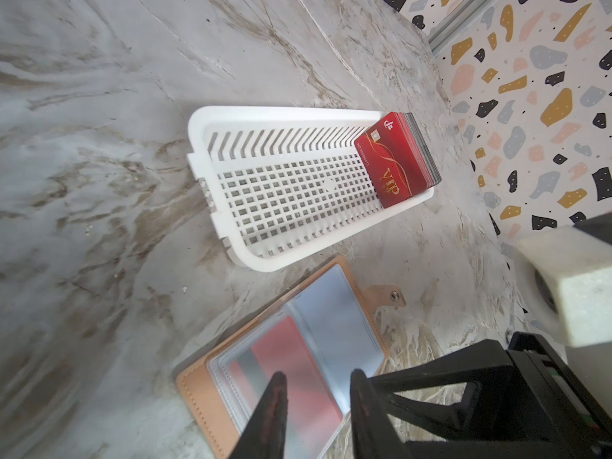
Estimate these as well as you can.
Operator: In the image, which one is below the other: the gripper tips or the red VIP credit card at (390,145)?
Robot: the gripper tips
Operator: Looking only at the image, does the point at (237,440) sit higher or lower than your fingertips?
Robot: lower
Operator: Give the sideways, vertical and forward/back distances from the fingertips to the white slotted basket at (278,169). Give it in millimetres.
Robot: 36 to the left; 35 up; 169 forward
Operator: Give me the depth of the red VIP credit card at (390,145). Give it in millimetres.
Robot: 288
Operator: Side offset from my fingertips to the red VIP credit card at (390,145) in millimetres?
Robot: 80 to the right
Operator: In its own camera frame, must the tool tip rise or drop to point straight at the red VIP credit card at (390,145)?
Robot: up
